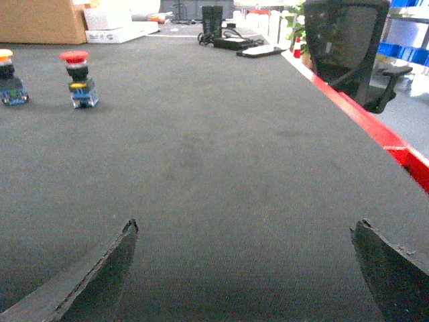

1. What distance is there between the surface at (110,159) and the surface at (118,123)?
98 mm
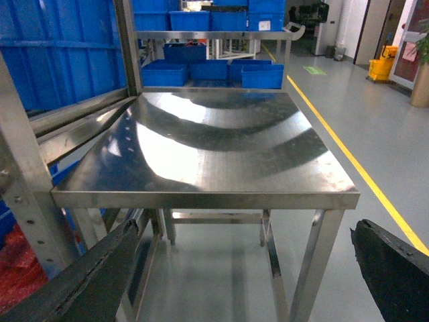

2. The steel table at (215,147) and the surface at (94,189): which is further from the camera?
the steel table at (215,147)
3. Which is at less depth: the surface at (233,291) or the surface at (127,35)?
the surface at (127,35)
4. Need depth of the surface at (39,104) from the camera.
712 mm
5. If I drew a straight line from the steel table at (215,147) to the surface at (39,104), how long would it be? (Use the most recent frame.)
490 mm
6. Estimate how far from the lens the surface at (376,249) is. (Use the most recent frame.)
87 mm
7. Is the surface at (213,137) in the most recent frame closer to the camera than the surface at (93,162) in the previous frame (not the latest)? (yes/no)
no
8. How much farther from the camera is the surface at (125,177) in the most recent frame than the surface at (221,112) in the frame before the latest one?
87 mm
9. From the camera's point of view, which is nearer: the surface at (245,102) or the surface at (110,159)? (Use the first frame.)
the surface at (110,159)
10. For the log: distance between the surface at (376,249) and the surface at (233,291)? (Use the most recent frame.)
1187 mm
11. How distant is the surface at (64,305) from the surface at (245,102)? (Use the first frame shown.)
433 mm
